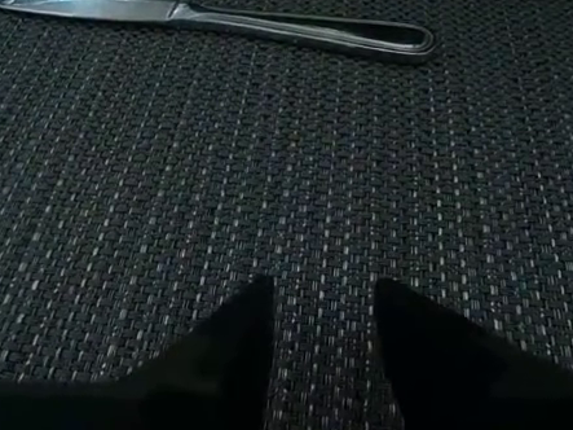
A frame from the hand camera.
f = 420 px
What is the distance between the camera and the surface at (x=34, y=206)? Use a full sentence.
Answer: The surface at (x=34, y=206) is at a depth of 14.0 centimetres.
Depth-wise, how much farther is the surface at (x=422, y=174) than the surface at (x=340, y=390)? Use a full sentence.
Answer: From the viewpoint, the surface at (x=422, y=174) is farther than the surface at (x=340, y=390) by approximately 3.6 centimetres.
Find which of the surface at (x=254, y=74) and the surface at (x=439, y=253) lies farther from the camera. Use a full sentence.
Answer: In this photo, of the surface at (x=254, y=74) and the surface at (x=439, y=253), the more distant one is the surface at (x=254, y=74).
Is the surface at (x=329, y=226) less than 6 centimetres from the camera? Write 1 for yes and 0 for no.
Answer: 0
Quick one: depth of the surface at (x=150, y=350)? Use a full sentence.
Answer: From the viewpoint of this photo, the surface at (x=150, y=350) is 11.7 centimetres away.
